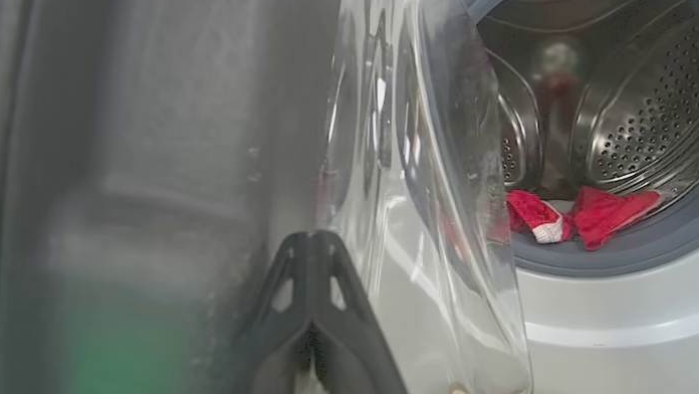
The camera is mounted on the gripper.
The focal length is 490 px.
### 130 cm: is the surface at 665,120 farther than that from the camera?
no

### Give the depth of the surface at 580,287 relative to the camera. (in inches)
21.3 in

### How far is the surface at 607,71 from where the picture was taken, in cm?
73.8 cm

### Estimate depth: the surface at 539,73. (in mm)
789 mm

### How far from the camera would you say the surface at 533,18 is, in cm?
73.2 cm

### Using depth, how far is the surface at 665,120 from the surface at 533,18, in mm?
236 mm

